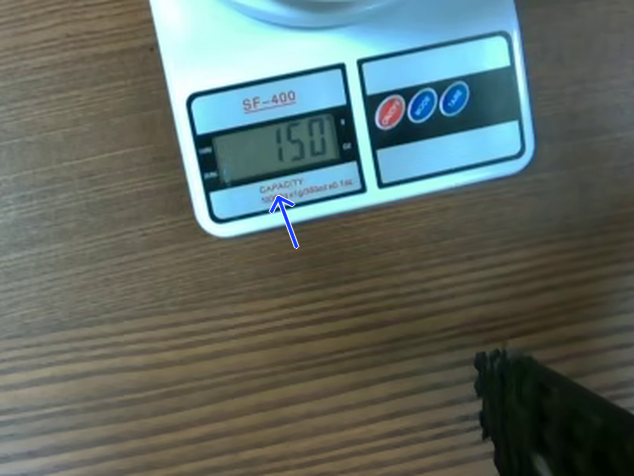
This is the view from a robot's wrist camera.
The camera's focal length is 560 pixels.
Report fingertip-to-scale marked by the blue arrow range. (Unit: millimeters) approx. 146 mm
